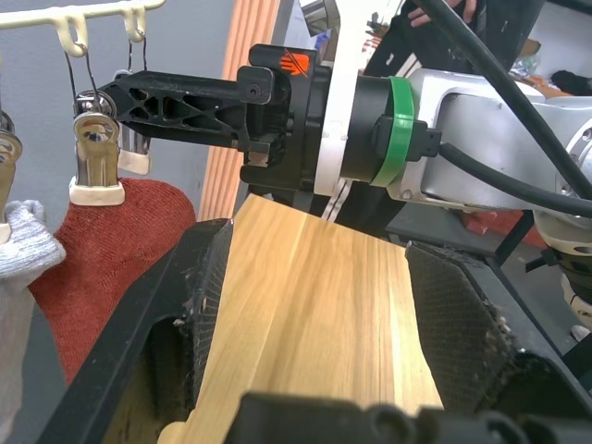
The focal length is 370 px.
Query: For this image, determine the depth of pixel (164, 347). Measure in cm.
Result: about 6.3 cm
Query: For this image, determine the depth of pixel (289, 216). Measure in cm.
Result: about 57.9 cm
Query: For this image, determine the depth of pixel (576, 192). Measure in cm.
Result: about 13.0 cm
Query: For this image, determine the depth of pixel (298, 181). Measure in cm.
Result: about 14.7 cm
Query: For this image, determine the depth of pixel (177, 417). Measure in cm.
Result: about 7.0 cm
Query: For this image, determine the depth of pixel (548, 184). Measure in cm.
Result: about 14.8 cm
